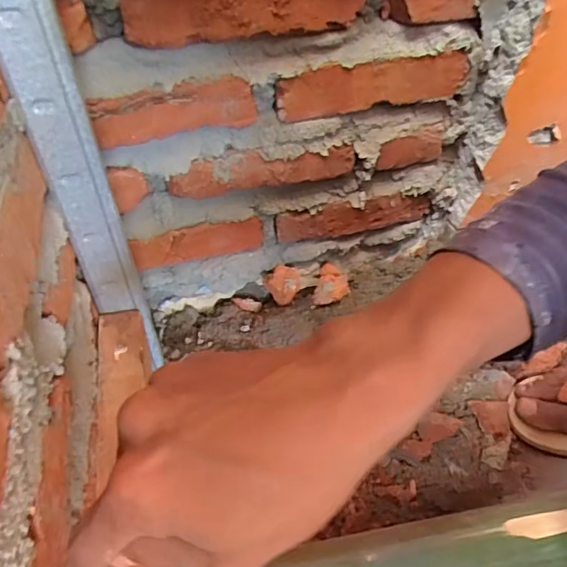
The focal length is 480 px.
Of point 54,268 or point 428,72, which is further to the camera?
point 428,72

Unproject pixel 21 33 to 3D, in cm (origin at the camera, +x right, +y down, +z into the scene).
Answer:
(-14.4, -13.7, 26.4)

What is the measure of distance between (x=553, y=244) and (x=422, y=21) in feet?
1.026

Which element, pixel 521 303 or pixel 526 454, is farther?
pixel 526 454

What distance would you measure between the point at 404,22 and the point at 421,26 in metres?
0.017

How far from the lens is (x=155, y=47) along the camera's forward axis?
14.83 inches

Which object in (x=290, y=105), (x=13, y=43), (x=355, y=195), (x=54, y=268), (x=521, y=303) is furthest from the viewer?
(x=355, y=195)

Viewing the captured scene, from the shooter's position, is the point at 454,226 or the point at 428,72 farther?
the point at 454,226

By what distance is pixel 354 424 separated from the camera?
166 millimetres

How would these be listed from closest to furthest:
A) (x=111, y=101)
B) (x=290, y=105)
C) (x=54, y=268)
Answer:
(x=54, y=268), (x=111, y=101), (x=290, y=105)

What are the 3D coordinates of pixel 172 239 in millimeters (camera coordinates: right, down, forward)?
(-115, -46, 501)

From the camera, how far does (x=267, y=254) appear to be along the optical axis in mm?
558

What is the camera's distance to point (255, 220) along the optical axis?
0.519 m

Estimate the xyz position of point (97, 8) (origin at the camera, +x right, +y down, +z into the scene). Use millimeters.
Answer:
(-132, -194, 341)

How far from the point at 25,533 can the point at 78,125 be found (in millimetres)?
232

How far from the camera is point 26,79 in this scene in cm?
28.0

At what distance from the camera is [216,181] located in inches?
18.37

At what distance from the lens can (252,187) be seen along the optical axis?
0.491m

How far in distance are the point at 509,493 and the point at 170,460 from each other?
1.370ft

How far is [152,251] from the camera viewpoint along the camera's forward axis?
502mm

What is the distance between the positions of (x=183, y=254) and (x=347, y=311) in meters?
0.200

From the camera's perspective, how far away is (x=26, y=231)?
0.269 meters

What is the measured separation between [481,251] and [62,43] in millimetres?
256
